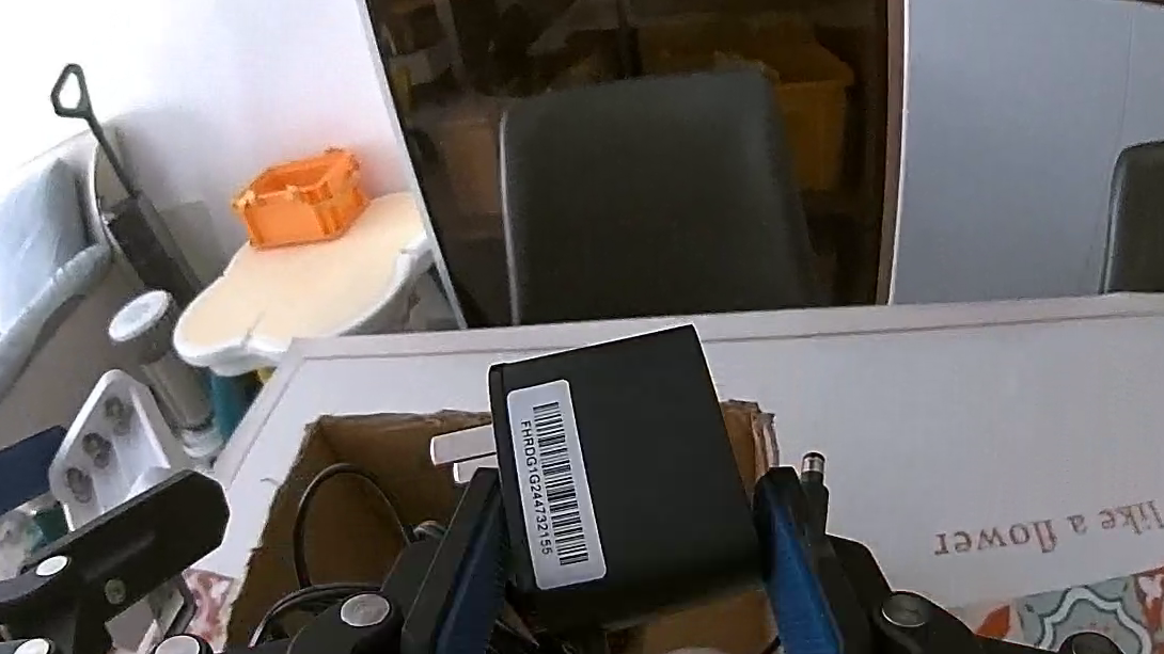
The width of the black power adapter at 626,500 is 38 mm.
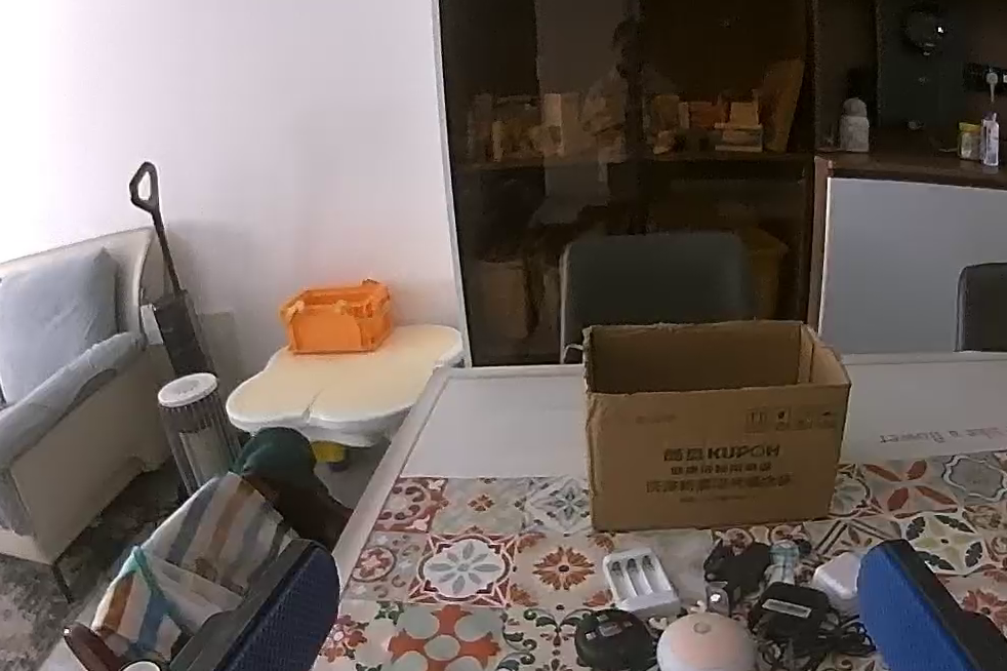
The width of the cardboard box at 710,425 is 223 mm.
